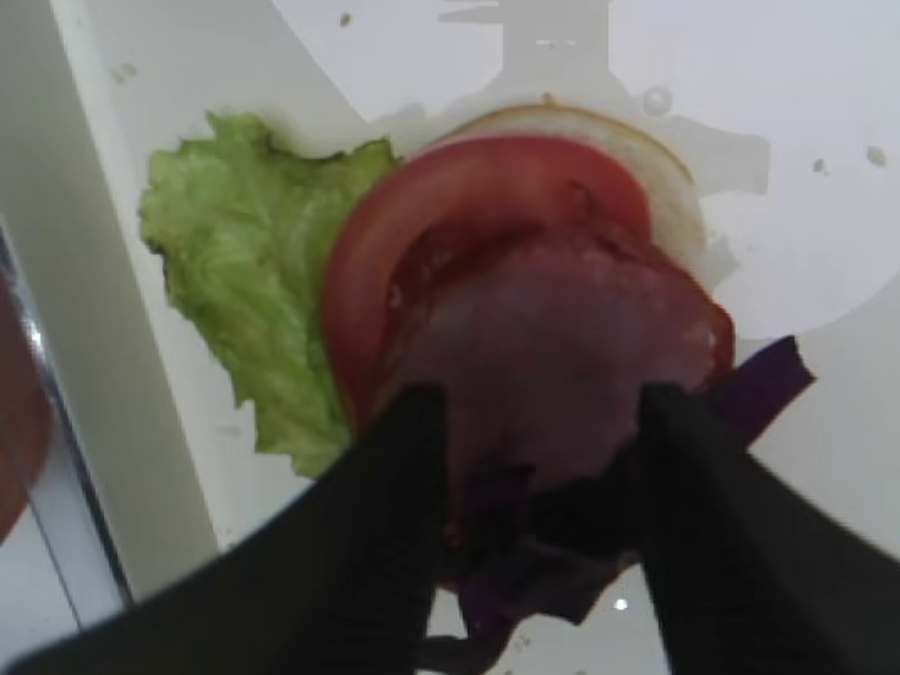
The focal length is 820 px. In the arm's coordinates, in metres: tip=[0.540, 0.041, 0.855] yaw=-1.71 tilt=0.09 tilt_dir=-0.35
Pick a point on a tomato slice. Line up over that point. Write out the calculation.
Tomato slice: pixel (403, 226)
Going straight down, the gripper lands at: (541, 388)
Gap right in the picture ≈ -0.023 m
Gap up in the picture ≈ 0.026 m
Picture right, in the arm's axes = (cos(yaw), sin(yaw)) = (cos(-1.71), sin(-1.71)) = (-0.139, -0.990)
Picture up, in the arm's axes = (-sin(yaw), cos(yaw)) = (0.990, -0.139)
Move = gap right × picture right + gap up × picture up = -0.023 × (-0.139, -0.990) + 0.026 × (0.990, -0.139) = (0.029, 0.019) m
New position = tip + move = (0.540, 0.041) + (0.029, 0.019) = (0.569, 0.060) m
Distance to move = √(0.029² + 0.019²) = 0.035 m
Already lined up (within 0.02 m)? 0.035 ≥ 0.02, so no
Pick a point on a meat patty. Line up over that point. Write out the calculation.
Meat patty: pixel (572, 334)
Going straight down, the gripper lands at: (541, 388)
Gap right in the picture ≈ 0.006 m
Gap up in the picture ≈ 0.009 m
Picture right, in the arm's axes = (cos(yaw), sin(yaw)) = (cos(-1.71), sin(-1.71)) = (-0.139, -0.990)
Picture up, in the arm's axes = (-sin(yaw), cos(yaw)) = (0.990, -0.139)
Move = gap right × picture right + gap up × picture up = 0.006 × (-0.139, -0.990) + 0.009 × (0.990, -0.139) = (0.008, -0.007) m
New position = tip + move = (0.540, 0.041) + (0.008, -0.007) = (0.548, 0.034) m
Distance to move = √(0.008² + (-0.007)²) = 0.011 m
Already lined up (within 0.02 m)? 0.011 < 0.02, so yes
